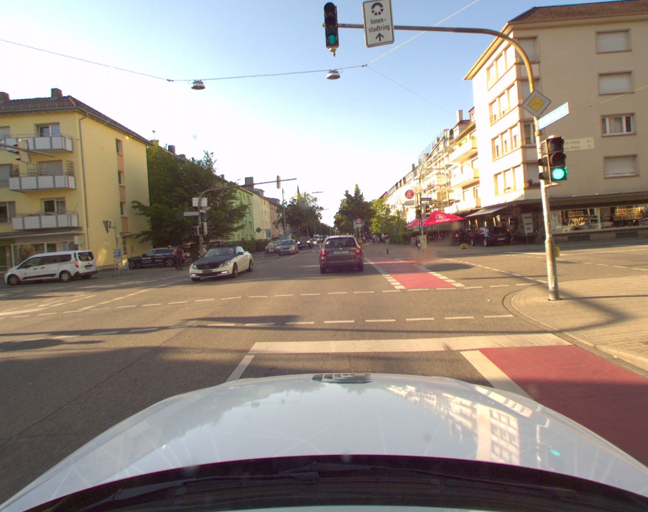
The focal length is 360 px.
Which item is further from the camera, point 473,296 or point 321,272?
point 321,272

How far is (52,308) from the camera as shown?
10.8m

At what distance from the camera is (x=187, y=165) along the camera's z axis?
104 ft

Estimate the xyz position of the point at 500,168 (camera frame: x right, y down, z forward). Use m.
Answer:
(13.44, -6.61, 26.38)

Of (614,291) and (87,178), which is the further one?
(87,178)

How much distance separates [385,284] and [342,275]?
3.00 m

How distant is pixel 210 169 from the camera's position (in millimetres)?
32149

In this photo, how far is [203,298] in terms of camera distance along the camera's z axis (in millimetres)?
9717

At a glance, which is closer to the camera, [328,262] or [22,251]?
[328,262]

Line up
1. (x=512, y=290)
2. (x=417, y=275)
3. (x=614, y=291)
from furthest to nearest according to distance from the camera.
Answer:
(x=417, y=275) → (x=512, y=290) → (x=614, y=291)

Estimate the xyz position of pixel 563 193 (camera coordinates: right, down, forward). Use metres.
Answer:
(15.94, -4.08, 22.96)

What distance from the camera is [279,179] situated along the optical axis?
2484cm

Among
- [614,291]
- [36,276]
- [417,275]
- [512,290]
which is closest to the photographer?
[614,291]

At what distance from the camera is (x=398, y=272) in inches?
515

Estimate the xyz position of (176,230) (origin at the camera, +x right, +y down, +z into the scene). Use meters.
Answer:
(-12.49, -2.23, 30.77)

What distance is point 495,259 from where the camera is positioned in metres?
15.0

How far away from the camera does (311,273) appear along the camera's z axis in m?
14.1

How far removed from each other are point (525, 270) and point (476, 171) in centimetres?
2448

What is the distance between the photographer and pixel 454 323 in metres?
5.81

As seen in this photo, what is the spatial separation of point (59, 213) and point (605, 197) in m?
38.3

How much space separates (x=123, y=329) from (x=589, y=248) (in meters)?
20.5

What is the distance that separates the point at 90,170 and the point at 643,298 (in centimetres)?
3310

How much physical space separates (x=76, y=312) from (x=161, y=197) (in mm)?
27829
